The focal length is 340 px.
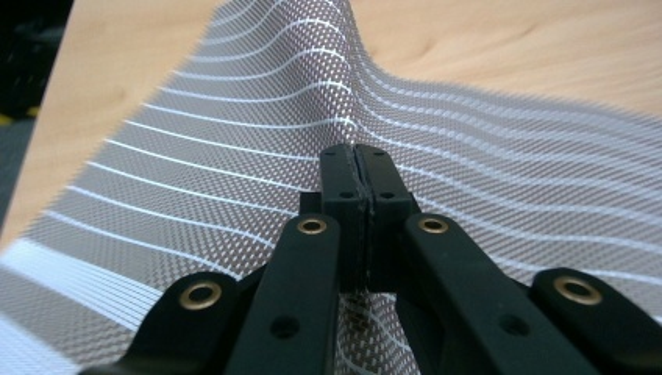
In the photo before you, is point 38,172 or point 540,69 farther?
point 540,69

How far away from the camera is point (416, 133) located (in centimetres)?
17.3

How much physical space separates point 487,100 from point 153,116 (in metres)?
0.178

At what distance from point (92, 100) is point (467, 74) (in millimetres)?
205

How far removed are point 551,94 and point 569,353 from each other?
7.00 inches

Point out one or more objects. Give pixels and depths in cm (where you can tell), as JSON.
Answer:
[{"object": "table", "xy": [508, 47], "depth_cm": 20.3}, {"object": "placemat", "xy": [234, 141]}]

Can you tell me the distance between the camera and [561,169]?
0.161 metres

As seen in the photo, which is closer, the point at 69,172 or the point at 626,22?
the point at 69,172

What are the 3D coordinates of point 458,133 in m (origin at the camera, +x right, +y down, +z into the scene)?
(0.065, -0.028, 0.174)

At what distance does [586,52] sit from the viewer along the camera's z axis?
200mm

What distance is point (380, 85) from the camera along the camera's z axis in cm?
18.8

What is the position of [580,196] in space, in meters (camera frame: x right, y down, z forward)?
(0.110, 0.004, 0.148)

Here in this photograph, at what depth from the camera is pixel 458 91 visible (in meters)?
0.186

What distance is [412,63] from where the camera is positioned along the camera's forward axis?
0.197m

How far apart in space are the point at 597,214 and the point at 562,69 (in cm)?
9.7

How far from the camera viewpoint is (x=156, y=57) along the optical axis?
0.648 feet

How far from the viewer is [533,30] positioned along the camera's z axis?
0.692 ft

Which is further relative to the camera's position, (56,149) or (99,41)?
(99,41)
